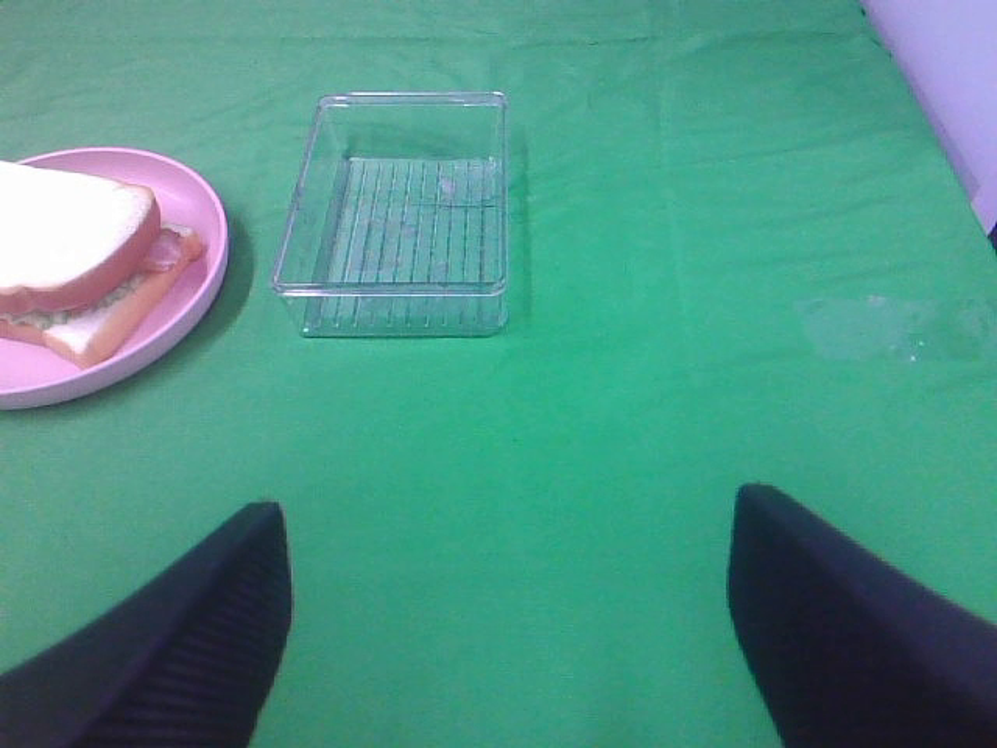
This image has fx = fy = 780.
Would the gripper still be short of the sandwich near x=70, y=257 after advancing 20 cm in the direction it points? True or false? True.
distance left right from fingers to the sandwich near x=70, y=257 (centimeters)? left 22.6
